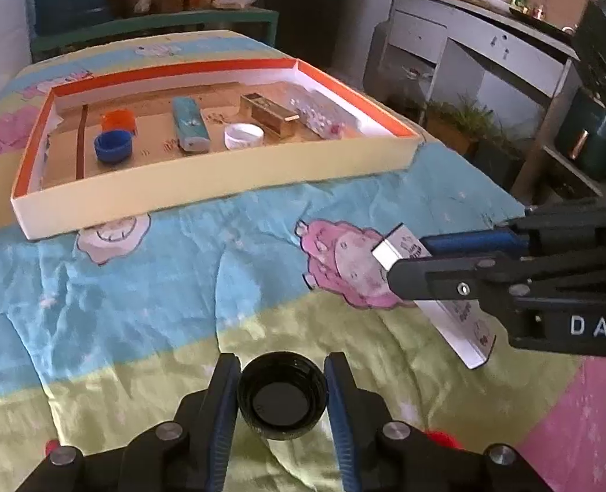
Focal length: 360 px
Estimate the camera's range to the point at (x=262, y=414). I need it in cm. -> 11.1 cm.
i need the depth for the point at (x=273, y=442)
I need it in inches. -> 4.8 in.
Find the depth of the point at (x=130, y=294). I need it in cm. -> 16.0 cm.
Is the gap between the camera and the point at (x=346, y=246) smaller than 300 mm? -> Yep.
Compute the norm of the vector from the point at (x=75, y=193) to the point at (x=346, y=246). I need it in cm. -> 16.1 cm.
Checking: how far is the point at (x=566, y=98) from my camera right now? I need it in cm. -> 88.8 cm.
